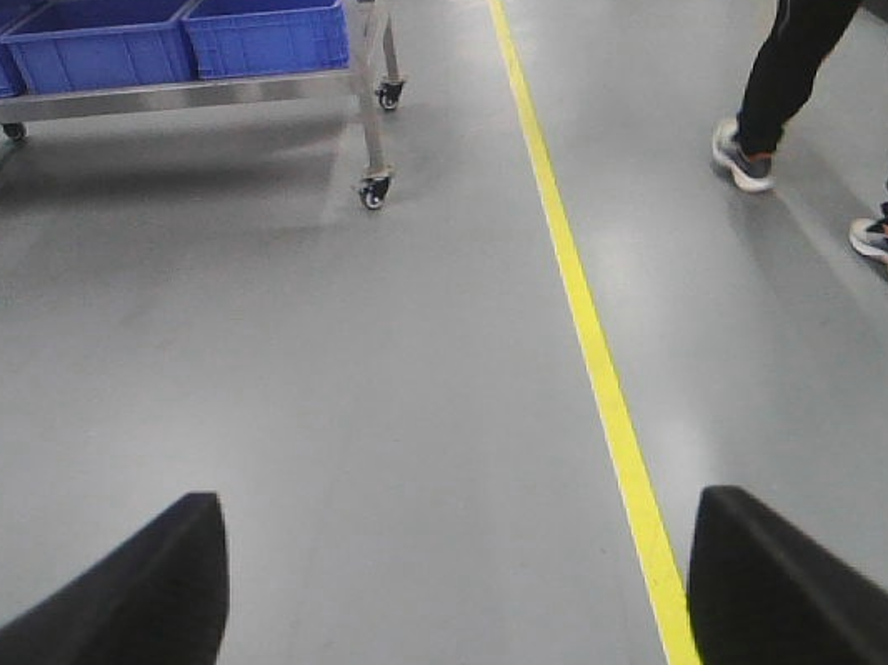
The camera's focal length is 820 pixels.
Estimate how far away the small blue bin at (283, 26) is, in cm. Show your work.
Actual span ~ 41.6 cm
Edges: (188, 36), (346, 20)
Apparent span = sqrt((346 - 188)**2 + (36 - 20)**2) = 159 px
Depth = focal length * actual span / apparent span = 820 * 41.6 / 159 = 214.5 cm
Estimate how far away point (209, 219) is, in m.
2.38
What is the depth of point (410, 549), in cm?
136.9
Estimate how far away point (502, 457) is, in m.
1.52
